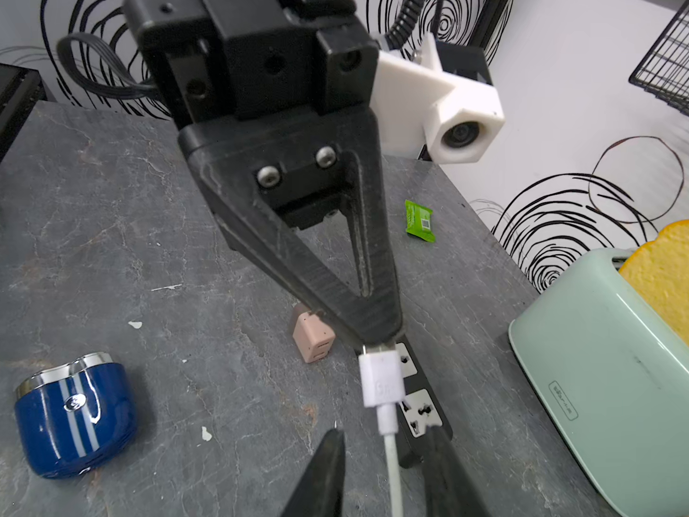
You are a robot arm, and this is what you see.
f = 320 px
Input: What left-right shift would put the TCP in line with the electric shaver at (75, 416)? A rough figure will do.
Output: It comes to 8 inches to the left.
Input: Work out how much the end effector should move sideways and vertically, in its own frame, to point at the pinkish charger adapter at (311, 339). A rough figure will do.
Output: You'd move 3 inches to the left and 4 inches down.
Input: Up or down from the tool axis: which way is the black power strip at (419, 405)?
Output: For pointing at the black power strip at (419, 405), the required vertical shift in the tool frame is down.
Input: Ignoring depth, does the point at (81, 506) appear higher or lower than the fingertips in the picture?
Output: The point at (81, 506) is lower in the picture.
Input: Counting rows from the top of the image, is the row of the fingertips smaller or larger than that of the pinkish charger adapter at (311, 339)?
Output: The row number is larger for the fingertips.
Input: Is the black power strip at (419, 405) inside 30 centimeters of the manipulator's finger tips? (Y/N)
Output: Y
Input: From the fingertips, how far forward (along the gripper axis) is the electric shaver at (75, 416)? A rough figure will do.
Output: Something like 3 inches.
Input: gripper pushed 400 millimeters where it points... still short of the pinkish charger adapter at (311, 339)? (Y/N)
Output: N
